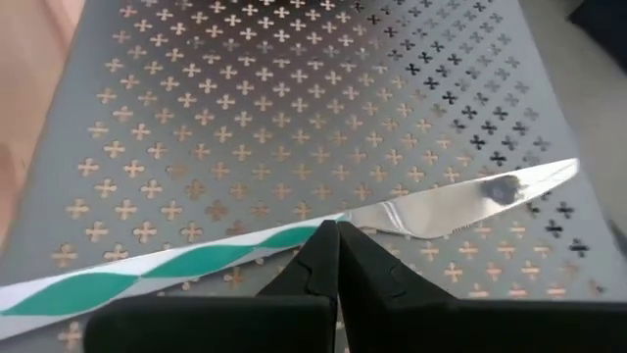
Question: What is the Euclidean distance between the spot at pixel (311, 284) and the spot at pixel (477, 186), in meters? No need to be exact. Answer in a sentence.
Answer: distance from the spot at pixel (311, 284) to the spot at pixel (477, 186) is roughly 0.10 meters

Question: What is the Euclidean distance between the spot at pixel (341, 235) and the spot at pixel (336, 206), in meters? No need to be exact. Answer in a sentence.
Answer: distance from the spot at pixel (341, 235) to the spot at pixel (336, 206) is roughly 0.03 meters

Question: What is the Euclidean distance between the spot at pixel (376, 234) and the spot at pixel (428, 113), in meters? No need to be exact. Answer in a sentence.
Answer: distance from the spot at pixel (376, 234) to the spot at pixel (428, 113) is roughly 0.06 meters

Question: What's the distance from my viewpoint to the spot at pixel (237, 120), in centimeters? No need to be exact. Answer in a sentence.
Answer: The distance between the lens and the spot at pixel (237, 120) is 13 centimeters.

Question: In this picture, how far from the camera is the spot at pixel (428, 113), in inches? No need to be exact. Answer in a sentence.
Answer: Looking through the camera, the spot at pixel (428, 113) is about 6 inches away.

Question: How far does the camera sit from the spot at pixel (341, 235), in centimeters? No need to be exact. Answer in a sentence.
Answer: The spot at pixel (341, 235) is at a depth of 9 centimeters.

